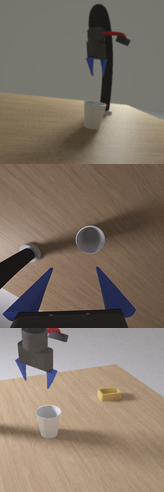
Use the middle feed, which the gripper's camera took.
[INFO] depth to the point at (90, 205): 0.285 m
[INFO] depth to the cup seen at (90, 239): 0.326 m
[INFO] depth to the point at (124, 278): 0.384 m
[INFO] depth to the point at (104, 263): 0.365 m
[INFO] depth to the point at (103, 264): 0.367 m
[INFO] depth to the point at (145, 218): 0.285 m
